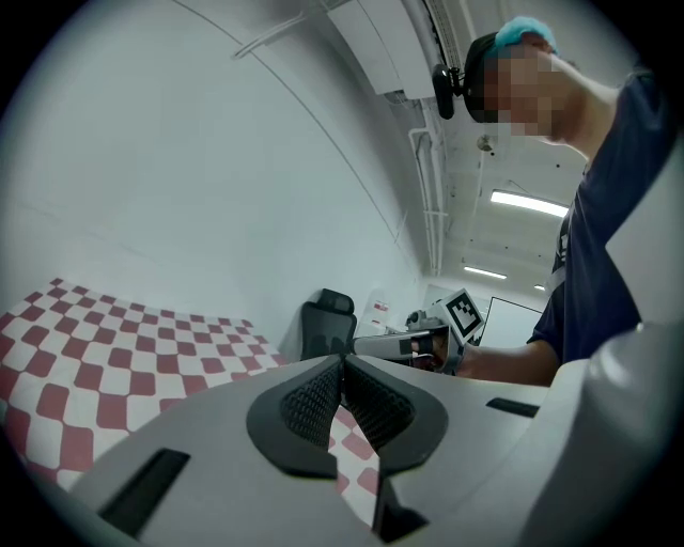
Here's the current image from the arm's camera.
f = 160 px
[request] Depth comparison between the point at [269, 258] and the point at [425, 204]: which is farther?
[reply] the point at [425, 204]
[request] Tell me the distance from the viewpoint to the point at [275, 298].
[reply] 0.98 meters
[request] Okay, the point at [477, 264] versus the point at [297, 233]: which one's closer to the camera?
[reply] the point at [297, 233]
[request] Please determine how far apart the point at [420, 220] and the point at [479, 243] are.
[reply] 1.96 meters
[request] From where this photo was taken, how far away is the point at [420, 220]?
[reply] 3.20 meters
